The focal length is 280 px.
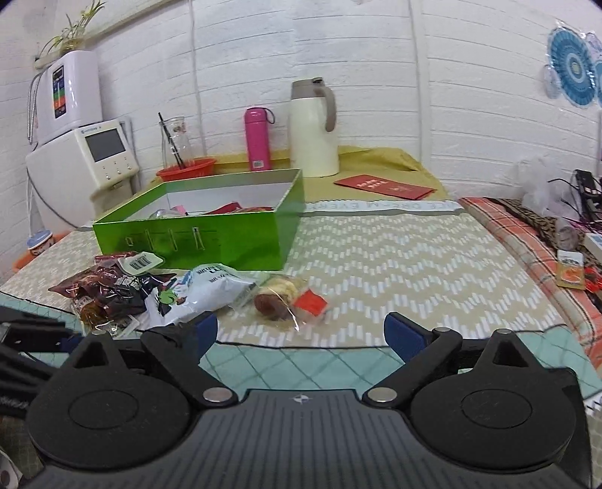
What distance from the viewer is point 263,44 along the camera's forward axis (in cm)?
67.0

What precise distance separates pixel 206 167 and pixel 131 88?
482 millimetres

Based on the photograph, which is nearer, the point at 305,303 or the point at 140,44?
the point at 305,303

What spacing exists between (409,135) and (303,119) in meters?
0.324

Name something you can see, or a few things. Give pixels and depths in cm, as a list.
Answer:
- cream thermos jug [314, 128]: 66.3 cm
- red envelope [384, 186]: 57.6 cm
- white bag [211, 286]: 23.9 cm
- green box [196, 237]: 30.3 cm
- pink bottle [258, 139]: 73.6 cm
- wrapped cake [278, 297]: 22.8 cm

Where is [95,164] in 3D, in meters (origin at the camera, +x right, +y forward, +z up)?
(-0.640, 0.670, 0.249)

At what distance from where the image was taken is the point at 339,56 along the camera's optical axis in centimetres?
66.6

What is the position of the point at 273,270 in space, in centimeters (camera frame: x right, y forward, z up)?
(-3.2, 31.0, -2.9)

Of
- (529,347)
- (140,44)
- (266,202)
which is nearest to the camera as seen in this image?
(529,347)

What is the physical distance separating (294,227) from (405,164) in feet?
1.654

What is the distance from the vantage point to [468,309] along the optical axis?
21.5 centimetres

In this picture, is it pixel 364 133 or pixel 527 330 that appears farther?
pixel 364 133

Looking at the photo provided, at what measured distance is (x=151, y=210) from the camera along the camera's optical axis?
18.31 inches

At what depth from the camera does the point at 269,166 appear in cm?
77.5

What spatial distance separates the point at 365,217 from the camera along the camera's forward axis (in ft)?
1.415

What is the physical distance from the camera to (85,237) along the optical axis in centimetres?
48.4

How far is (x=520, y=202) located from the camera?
2.209ft

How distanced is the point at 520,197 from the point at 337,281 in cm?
87.9
